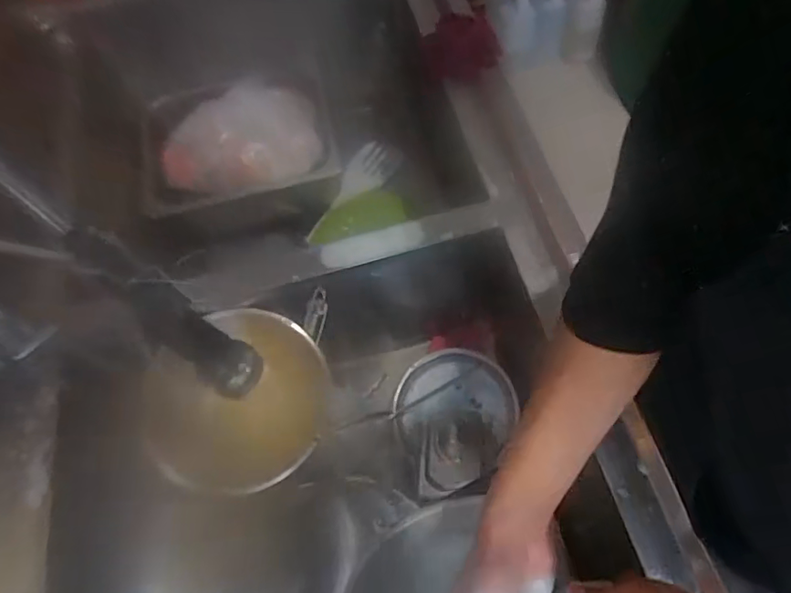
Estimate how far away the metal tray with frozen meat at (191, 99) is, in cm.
91.9
